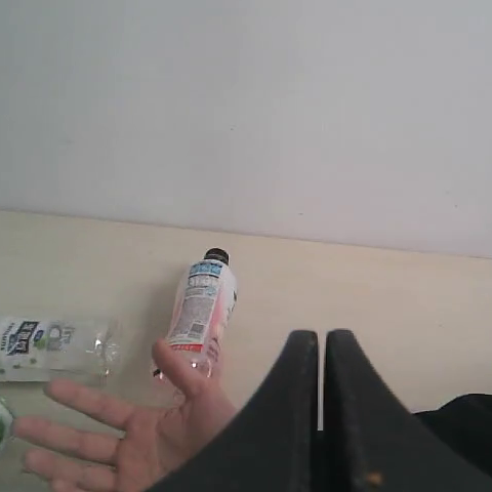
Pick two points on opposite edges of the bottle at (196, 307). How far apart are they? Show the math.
Actual size ≈ 5.9 cm
Edge pixels: (175, 301), (228, 317)
Size in the image = sqrt((228 - 175)^2 + (317 - 301)^2) = 55 px
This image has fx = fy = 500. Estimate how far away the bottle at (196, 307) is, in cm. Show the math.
Distance from the camera = focal length * actual size / size in the image = 500 * 5.9 / 55 = 53.6 cm
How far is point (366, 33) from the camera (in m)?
0.573
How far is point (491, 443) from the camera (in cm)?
34.9
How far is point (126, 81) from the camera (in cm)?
64.8
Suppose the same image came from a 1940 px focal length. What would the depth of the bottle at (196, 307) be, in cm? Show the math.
Distance from the camera = focal length * actual size / size in the image = 1940 * 5.9 / 55 = 208.1 cm
